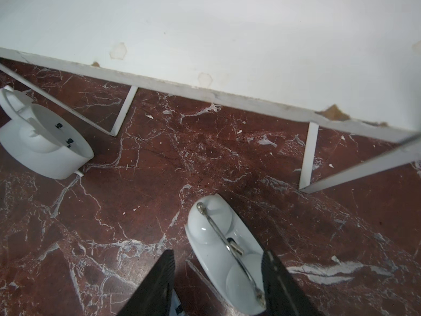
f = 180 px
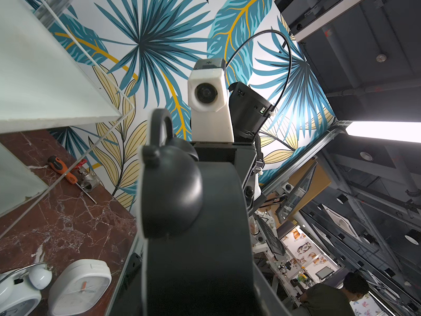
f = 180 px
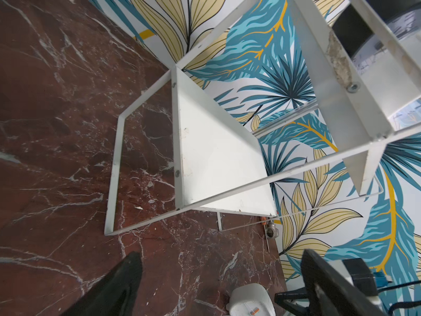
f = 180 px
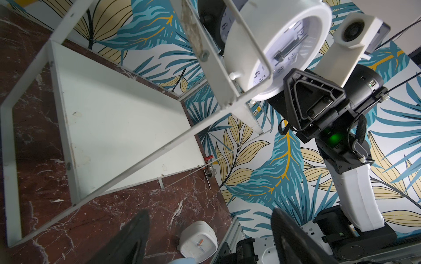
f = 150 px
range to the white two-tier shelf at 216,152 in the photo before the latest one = 10.8 inches
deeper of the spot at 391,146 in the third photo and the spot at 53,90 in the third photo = the spot at 391,146 in the third photo
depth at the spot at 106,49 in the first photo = 4.4 inches
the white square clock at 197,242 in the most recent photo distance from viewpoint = 15.7 inches
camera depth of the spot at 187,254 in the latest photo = 15.8 inches
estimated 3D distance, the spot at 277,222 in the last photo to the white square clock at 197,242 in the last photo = 15.6 inches
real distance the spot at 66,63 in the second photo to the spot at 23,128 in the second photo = 6.8 inches
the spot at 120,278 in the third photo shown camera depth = 3.1 inches
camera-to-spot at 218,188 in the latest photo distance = 30.8 inches
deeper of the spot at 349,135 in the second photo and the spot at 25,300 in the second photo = the spot at 349,135 in the second photo
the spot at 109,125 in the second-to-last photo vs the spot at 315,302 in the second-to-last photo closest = the spot at 315,302 in the second-to-last photo
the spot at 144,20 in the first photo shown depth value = 4.5 inches
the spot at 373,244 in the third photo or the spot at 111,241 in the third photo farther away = the spot at 373,244 in the third photo
